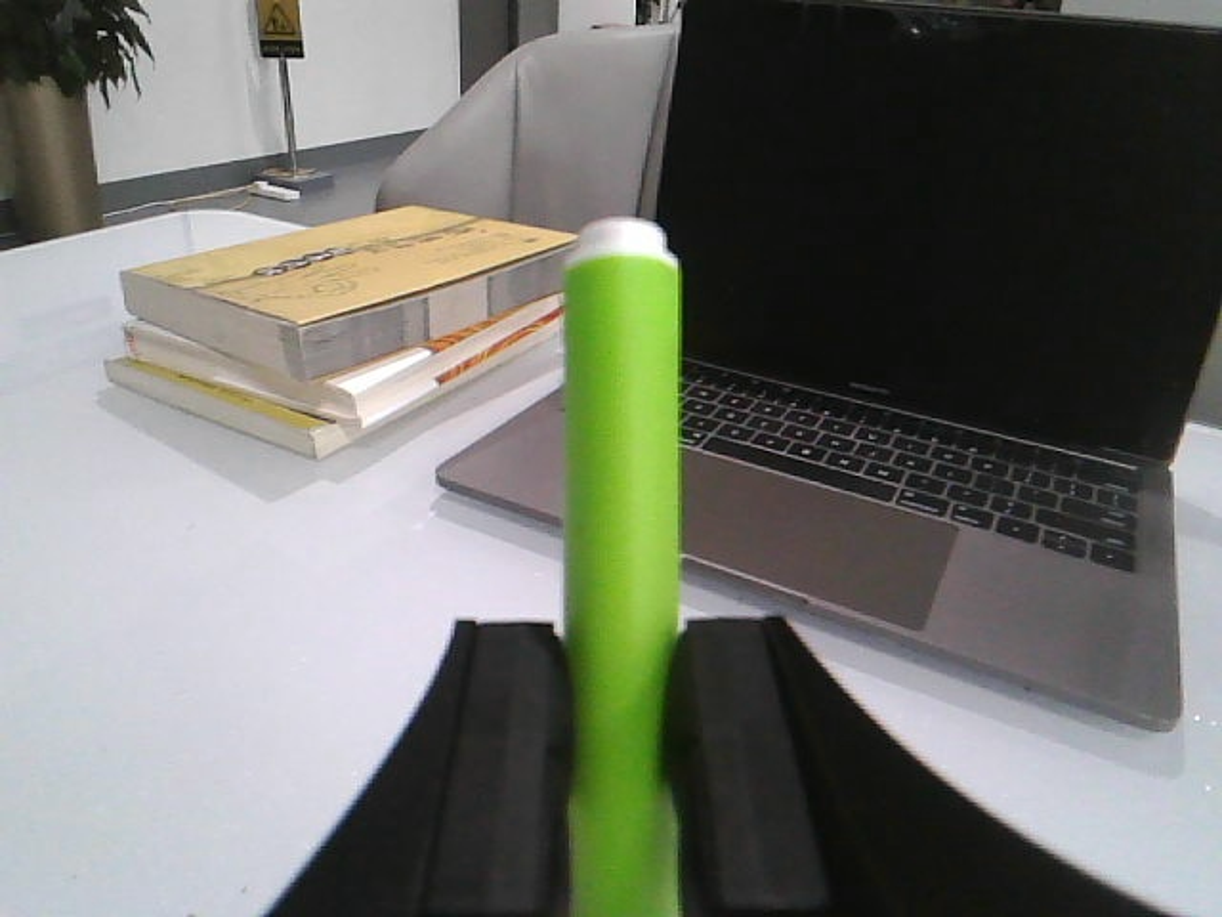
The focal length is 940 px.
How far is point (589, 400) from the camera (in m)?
0.110
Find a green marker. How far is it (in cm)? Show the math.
Location: (621, 281)
Edges: (566, 567), (678, 567)
Apparent size = 678 - 566 = 112 px
Real size ≈ 1.3 cm
Distance = focal length × real size / apparent size = 940 × 1.3 / 112 = 10.9 cm
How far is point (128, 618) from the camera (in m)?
0.344
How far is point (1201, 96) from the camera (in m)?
0.437
